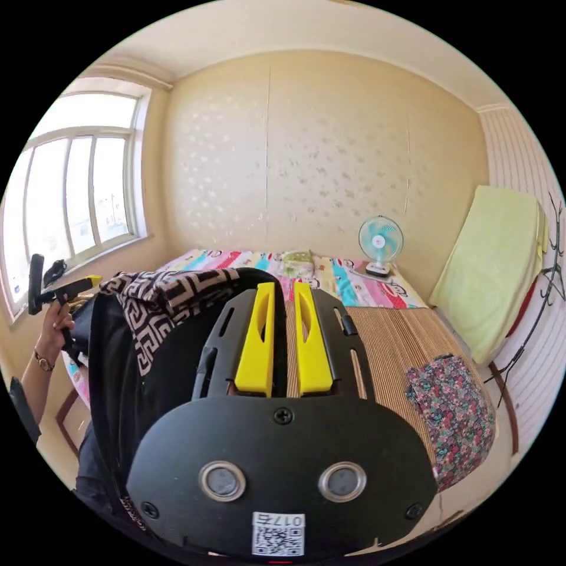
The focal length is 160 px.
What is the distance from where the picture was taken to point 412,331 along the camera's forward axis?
768mm

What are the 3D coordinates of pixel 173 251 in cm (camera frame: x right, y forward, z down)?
(-155.6, 200.0, -51.9)

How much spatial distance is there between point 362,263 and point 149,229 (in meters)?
2.562

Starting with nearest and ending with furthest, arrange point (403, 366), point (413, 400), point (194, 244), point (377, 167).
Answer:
point (413, 400) → point (403, 366) → point (377, 167) → point (194, 244)

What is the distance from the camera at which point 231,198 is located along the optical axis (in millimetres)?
1599

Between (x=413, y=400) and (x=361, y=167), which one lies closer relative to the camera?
(x=413, y=400)

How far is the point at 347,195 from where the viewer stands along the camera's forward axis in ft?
4.638

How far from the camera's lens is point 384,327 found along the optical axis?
820 mm

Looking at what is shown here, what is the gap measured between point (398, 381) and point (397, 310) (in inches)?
21.88

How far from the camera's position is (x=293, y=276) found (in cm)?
136.0

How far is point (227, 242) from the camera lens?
72.48 inches

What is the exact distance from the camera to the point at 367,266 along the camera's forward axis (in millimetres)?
1496

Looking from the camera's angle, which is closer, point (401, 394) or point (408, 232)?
point (401, 394)

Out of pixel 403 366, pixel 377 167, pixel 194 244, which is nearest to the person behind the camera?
pixel 403 366

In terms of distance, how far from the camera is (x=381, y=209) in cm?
140.4

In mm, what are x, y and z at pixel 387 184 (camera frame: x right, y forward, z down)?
(1040, 1277, -1037)

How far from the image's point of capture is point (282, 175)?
4.665 ft

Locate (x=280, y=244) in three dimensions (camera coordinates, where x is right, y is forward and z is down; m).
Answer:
(-0.034, 1.761, -0.477)

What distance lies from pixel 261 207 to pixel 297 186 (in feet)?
1.400

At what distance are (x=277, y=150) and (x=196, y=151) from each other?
38.69 inches

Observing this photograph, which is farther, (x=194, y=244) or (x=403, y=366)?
(x=194, y=244)

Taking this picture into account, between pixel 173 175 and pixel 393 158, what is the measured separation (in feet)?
8.286

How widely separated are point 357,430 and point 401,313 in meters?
1.165
